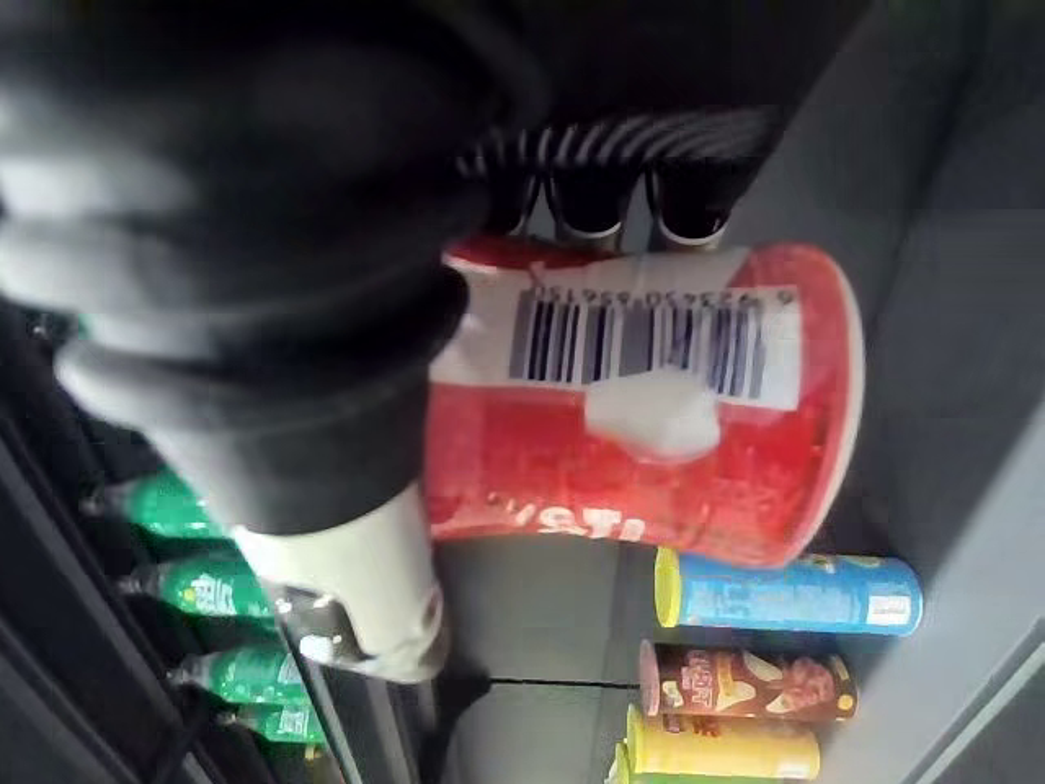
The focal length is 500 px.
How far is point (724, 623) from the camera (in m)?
0.349
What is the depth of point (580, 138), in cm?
7.1
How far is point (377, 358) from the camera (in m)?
0.056
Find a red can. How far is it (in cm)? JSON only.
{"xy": [653, 392], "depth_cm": 8.7}
